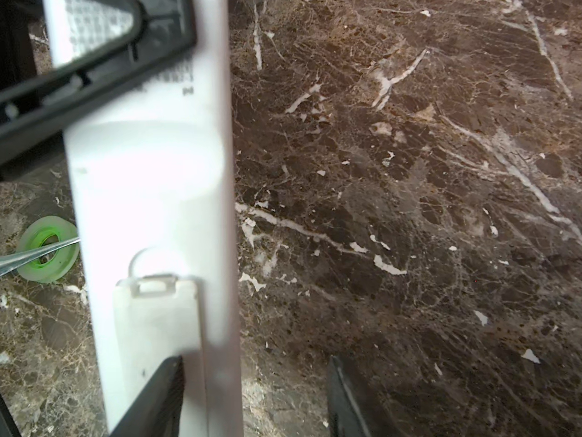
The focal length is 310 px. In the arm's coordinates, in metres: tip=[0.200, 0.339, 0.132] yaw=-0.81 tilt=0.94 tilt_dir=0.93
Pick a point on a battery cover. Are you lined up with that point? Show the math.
Battery cover: at (156, 330)
Going straight down, the gripper lands at: (289, 364)
Offset right in the picture ≈ -0.026 m
Offset up in the picture ≈ 0.011 m
Picture right, in the arm's axes = (cos(yaw), sin(yaw)) = (cos(-0.81), sin(-0.81)) = (0.689, -0.724)
Picture up, in the arm's axes = (-sin(yaw), cos(yaw)) = (0.724, 0.689)
Move = offset right × picture right + offset up × picture up = -0.026 × (0.689, -0.724) + 0.011 × (0.724, 0.689) = (-0.010, 0.026) m
New position = tip + move = (0.200, 0.339) + (-0.010, 0.026) = (0.190, 0.365) m
Distance to move = √((-0.010)² + 0.026²) = 0.028 m
Lined up (within 0.02 m)? 0.028 ≥ 0.02, so no
